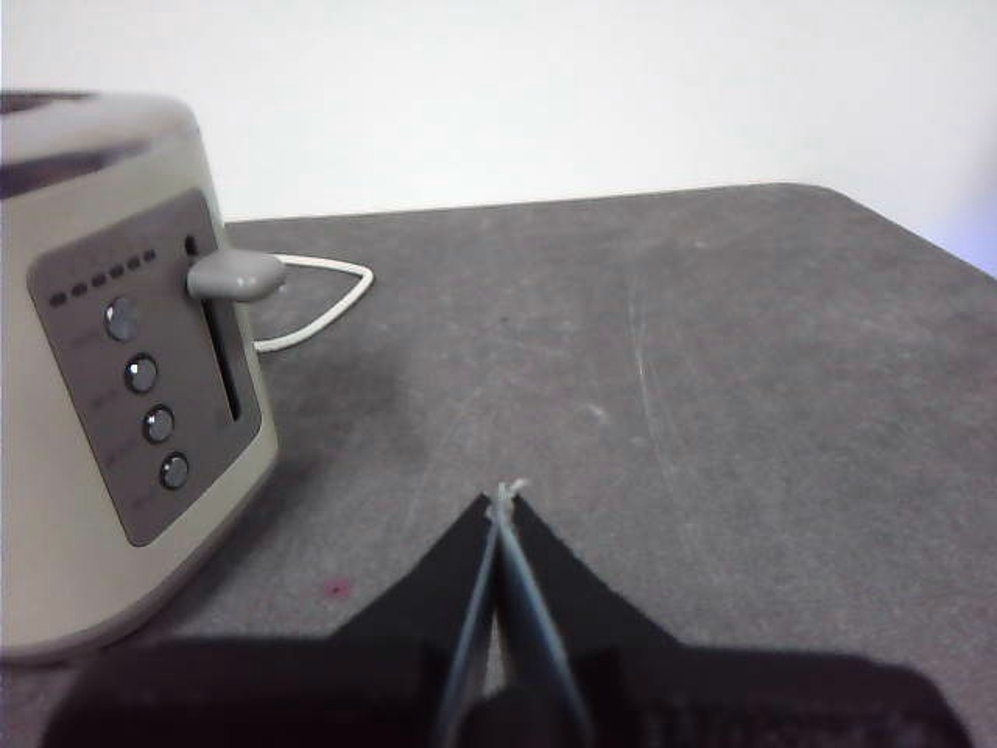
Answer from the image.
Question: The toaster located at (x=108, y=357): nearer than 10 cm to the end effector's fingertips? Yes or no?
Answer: no

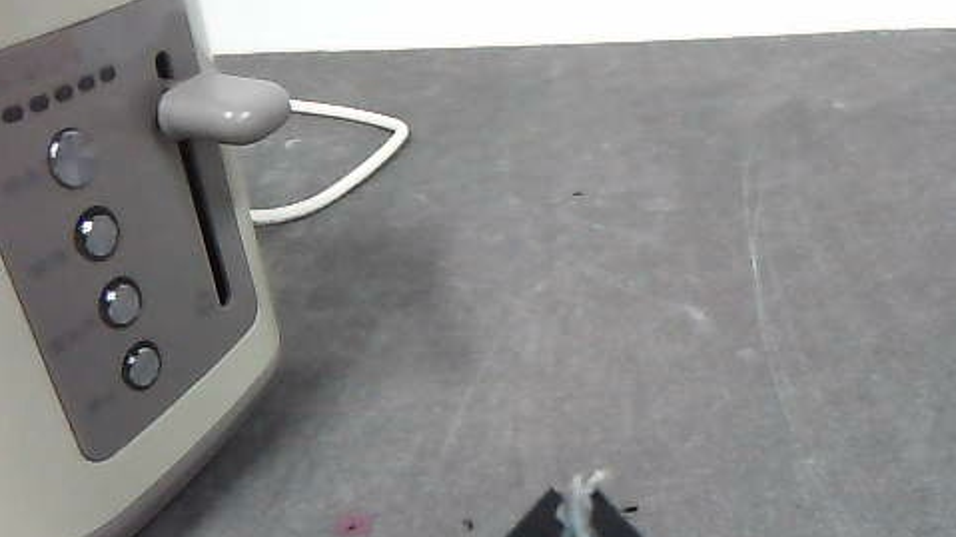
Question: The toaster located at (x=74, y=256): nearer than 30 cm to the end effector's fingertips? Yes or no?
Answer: yes

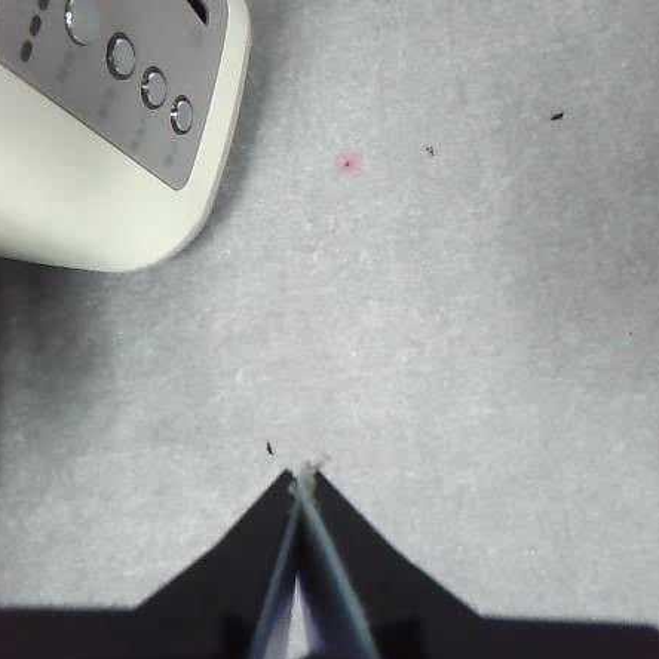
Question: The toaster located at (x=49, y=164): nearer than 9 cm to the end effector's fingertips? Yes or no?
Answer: no

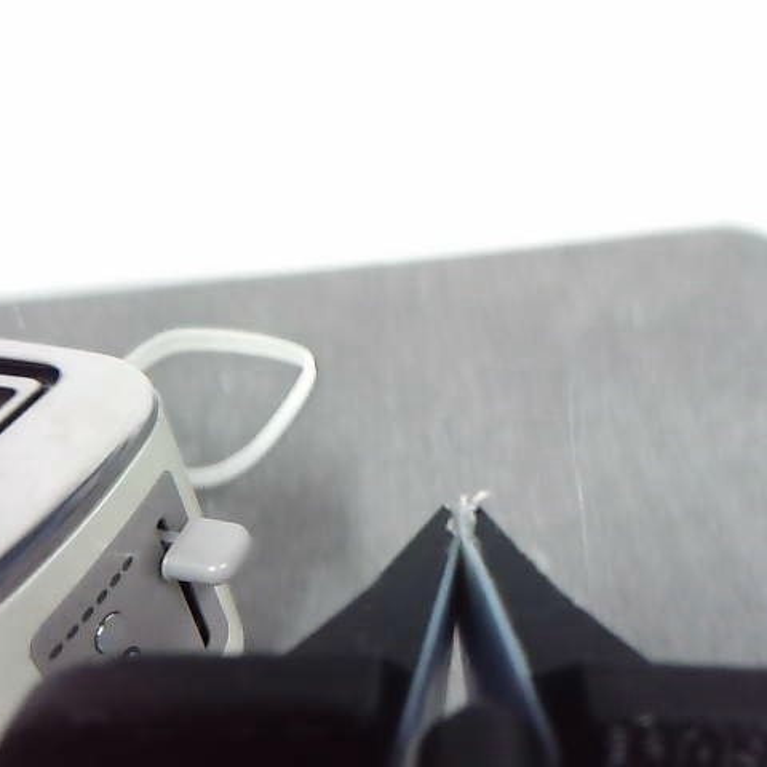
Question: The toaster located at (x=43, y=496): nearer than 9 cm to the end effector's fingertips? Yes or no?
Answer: no

